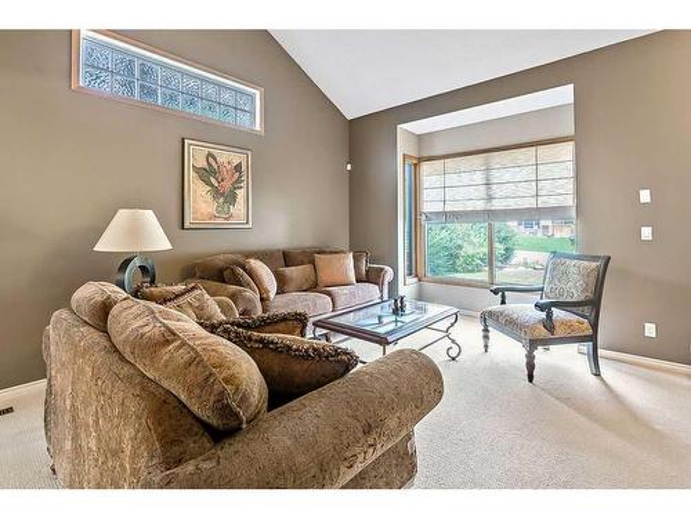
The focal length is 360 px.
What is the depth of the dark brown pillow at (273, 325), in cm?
149.5
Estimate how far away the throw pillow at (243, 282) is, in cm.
335.5
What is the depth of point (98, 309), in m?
1.381
